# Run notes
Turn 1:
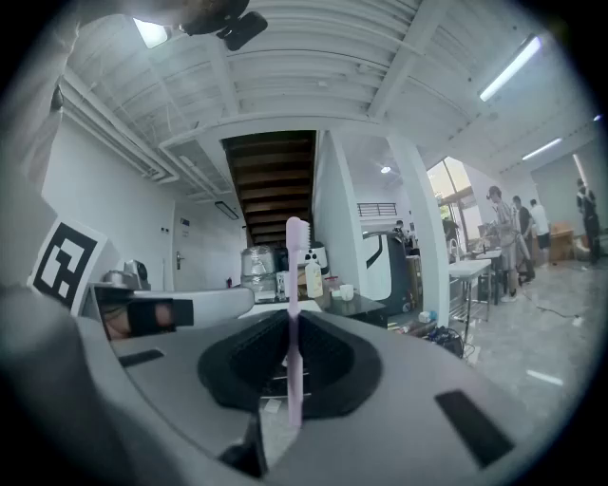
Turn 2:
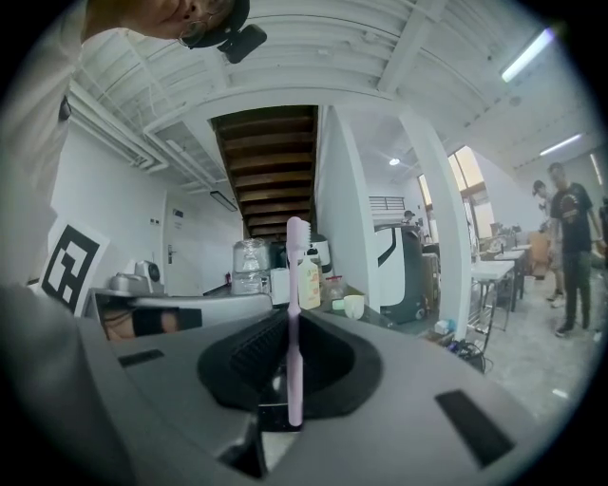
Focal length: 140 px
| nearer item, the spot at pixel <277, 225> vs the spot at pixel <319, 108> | spot at pixel <319, 108> |
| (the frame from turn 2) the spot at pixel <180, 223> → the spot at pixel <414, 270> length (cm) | 361 |
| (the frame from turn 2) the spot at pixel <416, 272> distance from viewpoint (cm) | 121 |
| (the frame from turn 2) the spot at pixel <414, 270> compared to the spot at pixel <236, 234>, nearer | spot at pixel <414, 270> |
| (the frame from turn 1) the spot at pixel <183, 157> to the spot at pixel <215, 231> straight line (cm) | 240 |
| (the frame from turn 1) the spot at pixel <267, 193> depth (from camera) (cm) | 221 |
